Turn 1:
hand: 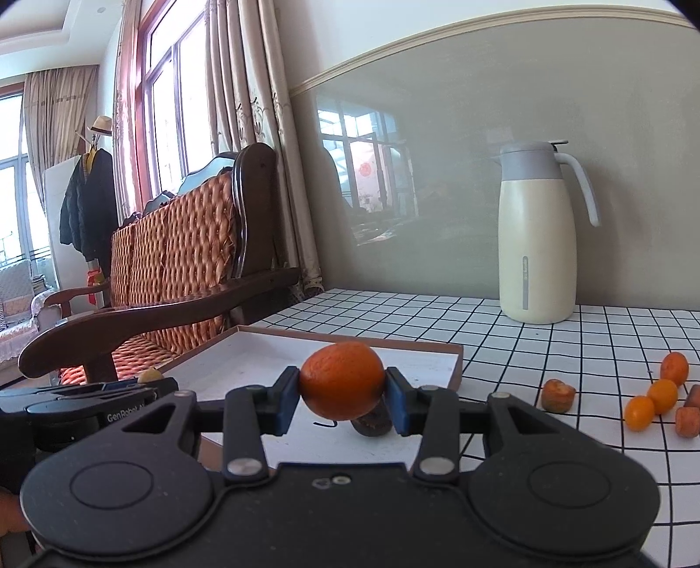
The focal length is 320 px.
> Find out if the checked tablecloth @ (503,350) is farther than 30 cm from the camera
yes
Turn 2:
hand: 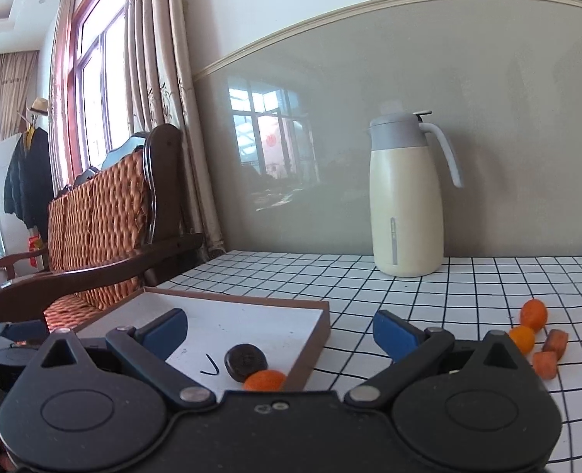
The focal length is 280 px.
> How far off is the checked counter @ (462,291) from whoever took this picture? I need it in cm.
37.7 cm
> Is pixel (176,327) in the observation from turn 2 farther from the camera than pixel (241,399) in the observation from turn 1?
yes
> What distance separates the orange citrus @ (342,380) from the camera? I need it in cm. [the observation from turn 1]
12.1 cm
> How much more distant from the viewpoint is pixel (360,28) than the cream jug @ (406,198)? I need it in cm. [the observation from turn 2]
7.2 cm
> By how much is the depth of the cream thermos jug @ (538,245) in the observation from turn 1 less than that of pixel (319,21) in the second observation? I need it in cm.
14.3 cm
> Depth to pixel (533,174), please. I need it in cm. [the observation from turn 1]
38.3 cm
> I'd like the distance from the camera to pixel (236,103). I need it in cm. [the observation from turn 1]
79.2 cm
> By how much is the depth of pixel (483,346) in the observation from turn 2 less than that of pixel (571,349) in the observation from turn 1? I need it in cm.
27.4 cm
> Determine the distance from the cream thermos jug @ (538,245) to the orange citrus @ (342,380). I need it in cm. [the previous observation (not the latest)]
41.0 cm
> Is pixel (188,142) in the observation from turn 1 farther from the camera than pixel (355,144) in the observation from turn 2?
yes
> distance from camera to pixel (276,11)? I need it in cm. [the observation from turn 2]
60.1 cm
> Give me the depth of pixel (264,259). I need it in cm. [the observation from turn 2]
69.2 cm
